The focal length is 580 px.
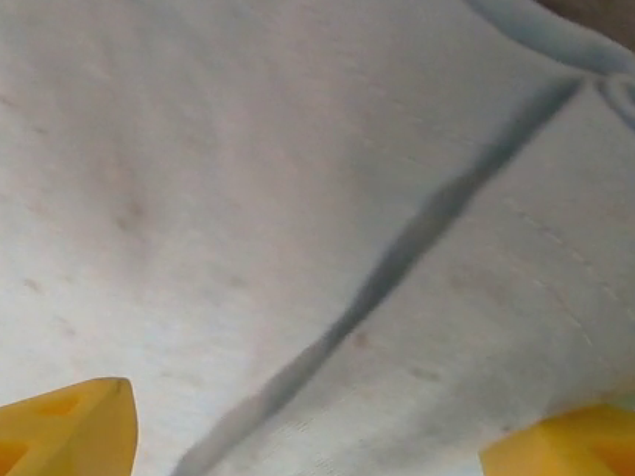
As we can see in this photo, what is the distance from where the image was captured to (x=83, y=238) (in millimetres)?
114

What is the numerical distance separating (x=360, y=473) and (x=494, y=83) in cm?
7.9

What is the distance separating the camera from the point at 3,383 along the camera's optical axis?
0.524 feet

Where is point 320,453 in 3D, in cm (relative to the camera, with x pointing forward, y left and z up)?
(11.8, -0.1, -4.3)

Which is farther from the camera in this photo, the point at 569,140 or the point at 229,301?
the point at 229,301

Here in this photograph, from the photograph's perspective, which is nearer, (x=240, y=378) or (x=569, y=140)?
(x=569, y=140)

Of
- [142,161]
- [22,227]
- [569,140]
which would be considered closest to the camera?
[569,140]

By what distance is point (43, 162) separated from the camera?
4.15 inches

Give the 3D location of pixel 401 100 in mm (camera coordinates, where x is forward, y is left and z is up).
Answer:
(77, -11, 19)

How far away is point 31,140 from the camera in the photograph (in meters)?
0.103

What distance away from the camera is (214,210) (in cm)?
9.9

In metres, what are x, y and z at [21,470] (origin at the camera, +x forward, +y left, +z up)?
(0.065, 0.033, -0.026)

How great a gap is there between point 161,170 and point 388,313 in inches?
1.78

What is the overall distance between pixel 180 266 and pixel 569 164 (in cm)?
7.0

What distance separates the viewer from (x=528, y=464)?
0.078 meters

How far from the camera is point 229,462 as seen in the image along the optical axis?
13.9cm

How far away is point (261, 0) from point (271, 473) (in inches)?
3.90

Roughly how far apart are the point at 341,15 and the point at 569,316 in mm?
52

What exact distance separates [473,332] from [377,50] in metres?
0.044

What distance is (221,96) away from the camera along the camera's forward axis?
0.280 feet

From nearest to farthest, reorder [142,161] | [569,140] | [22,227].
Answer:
[569,140] → [142,161] → [22,227]

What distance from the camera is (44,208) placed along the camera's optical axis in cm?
11.3

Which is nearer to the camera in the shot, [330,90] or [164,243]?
[330,90]
